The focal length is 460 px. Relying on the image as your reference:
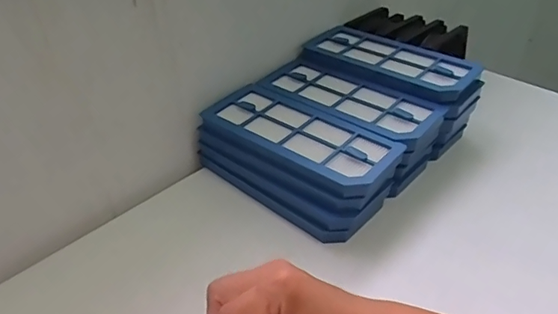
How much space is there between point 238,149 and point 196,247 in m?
0.226

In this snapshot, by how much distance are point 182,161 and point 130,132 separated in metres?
0.075

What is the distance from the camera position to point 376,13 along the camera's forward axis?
71.0cm

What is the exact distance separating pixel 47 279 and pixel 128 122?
0.898 feet

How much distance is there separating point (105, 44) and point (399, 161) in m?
0.303

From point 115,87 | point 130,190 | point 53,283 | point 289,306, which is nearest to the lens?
point 289,306

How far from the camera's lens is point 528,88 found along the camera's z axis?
2.205 ft

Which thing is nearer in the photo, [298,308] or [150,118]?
[298,308]

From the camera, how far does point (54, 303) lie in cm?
59.3

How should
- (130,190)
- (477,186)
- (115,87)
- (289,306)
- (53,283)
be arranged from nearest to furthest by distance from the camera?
(289,306)
(115,87)
(130,190)
(53,283)
(477,186)

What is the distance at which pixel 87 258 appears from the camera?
615 millimetres

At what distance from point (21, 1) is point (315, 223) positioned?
31.3 cm

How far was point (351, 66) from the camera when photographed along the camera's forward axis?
570 millimetres

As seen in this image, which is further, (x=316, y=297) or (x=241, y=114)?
(x=241, y=114)

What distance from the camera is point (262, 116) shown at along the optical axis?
509 mm

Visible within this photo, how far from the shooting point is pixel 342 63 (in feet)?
1.891

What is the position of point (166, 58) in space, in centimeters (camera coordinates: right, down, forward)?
(-11.3, -9.8, 46.3)

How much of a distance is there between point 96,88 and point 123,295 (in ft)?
1.051

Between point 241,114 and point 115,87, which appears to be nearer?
point 115,87

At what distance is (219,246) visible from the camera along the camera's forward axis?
25.94 inches

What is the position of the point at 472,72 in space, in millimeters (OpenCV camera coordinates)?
(229, -101, 547)

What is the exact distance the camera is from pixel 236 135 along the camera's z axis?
1.604ft

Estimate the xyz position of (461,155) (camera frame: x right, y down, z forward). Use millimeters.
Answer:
(250, -3, 634)
